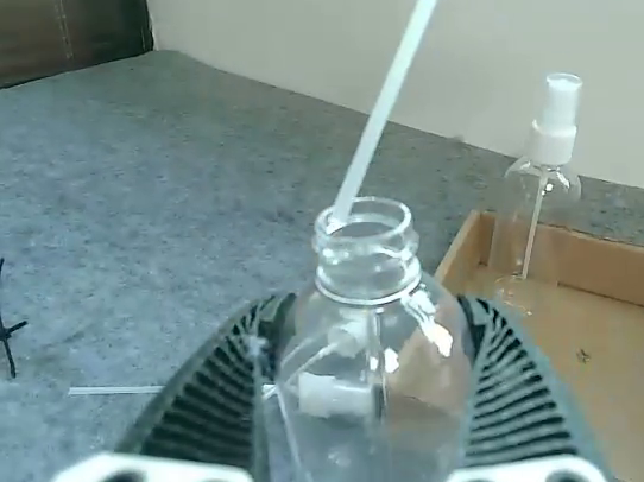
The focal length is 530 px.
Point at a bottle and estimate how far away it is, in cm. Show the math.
Location: (373, 374)
Edges: (286, 338), (470, 350)
Span in pixels = sqrt((470 - 286)^2 + (350 - 338)^2) = 184 px
Physical span: about 3.6 cm
Distance from the camera = focal length * physical span / span in pixels = 530 * 3.6 / 184 = 10.4 cm
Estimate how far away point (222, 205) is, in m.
0.408
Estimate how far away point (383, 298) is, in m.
0.097
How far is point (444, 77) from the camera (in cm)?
50.4
